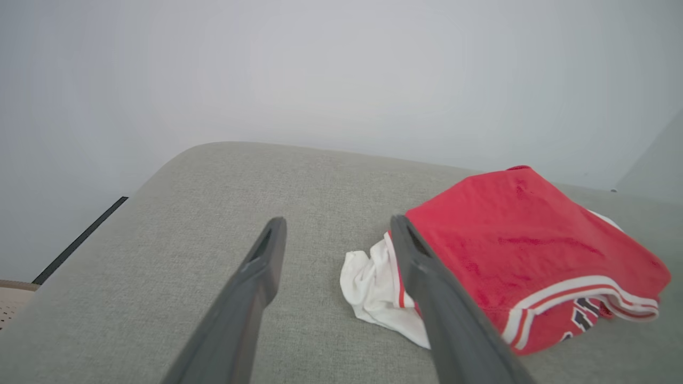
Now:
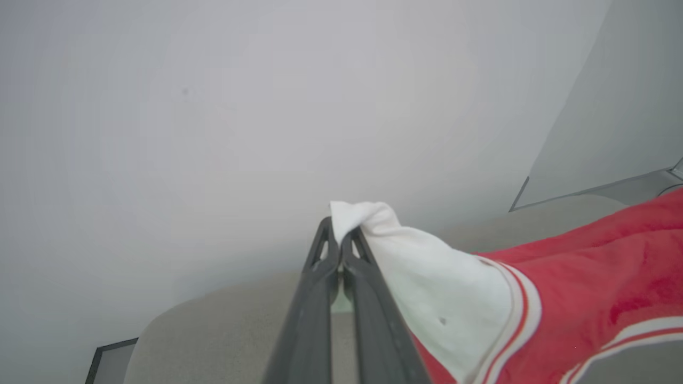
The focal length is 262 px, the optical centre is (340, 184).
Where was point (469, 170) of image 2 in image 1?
[571, 118]
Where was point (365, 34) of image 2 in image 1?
out of view
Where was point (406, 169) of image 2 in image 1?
[504, 89]
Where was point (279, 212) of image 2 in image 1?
[361, 102]
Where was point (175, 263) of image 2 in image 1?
[248, 132]
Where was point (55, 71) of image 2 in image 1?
out of view
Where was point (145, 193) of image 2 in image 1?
[251, 36]
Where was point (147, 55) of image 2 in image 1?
out of view
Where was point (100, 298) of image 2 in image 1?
[171, 150]
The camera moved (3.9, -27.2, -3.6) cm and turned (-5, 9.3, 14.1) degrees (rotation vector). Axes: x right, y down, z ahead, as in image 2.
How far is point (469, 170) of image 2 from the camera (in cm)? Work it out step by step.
Same point in image 1: (571, 118)
Lens distortion: too large to triangulate
Estimated depth: about 64.6 cm
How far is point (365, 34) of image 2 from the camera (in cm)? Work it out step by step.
Same point in image 1: out of view, so can't triangulate
Estimated depth: about 39.6 cm
